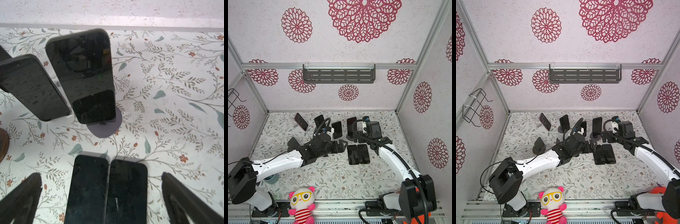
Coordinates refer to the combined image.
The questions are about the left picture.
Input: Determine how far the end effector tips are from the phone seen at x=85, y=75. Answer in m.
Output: 0.114 metres.
